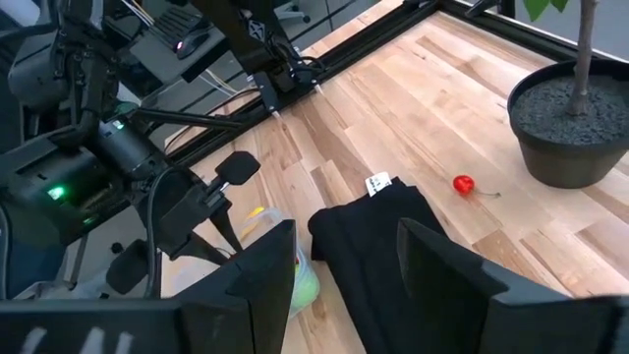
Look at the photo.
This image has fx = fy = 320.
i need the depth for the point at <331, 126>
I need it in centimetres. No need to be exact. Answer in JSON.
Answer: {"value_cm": 61}
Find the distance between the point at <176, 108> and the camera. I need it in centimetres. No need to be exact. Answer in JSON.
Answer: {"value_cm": 313}
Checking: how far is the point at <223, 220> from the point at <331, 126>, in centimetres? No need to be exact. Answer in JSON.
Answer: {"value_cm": 34}
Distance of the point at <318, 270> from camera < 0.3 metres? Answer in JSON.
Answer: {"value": false}
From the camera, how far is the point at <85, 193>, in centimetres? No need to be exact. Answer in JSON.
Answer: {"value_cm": 25}
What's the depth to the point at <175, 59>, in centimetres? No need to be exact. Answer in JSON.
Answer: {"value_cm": 104}
